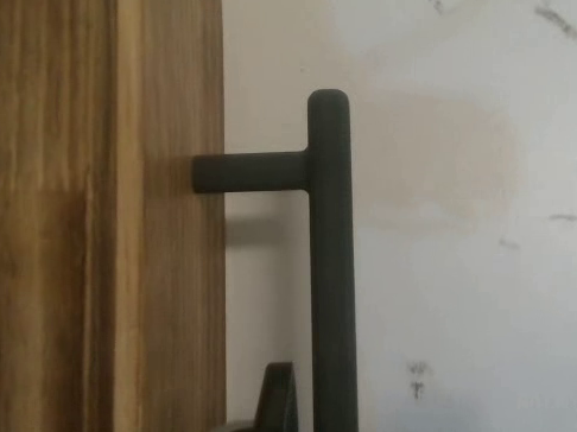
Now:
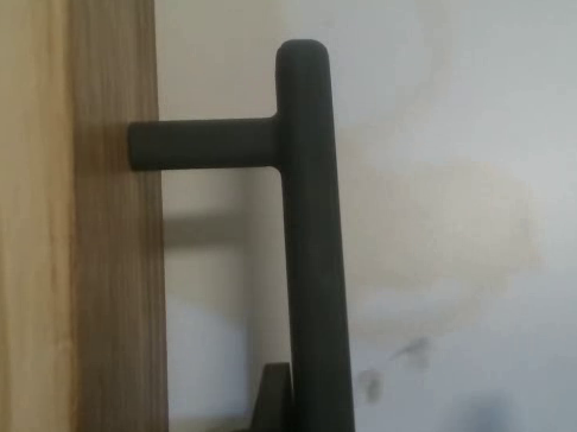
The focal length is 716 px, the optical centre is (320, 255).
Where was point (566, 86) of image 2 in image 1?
out of view
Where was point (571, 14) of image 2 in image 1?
out of view
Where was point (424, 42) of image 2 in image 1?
out of view
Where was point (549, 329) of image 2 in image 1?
out of view
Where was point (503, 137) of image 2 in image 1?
out of view
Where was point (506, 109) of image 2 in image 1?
out of view
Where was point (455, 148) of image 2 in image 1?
out of view
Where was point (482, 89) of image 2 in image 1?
out of view
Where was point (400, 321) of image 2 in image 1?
out of view
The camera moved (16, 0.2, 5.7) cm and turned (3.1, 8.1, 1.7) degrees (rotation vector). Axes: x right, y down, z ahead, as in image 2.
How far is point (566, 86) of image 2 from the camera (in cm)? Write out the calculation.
Match in image 1: out of view, so can't triangulate
Depth by eye ≈ 27.9 cm
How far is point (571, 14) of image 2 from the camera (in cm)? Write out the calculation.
Match in image 1: out of view, so can't triangulate
Depth by eye ≈ 28.3 cm
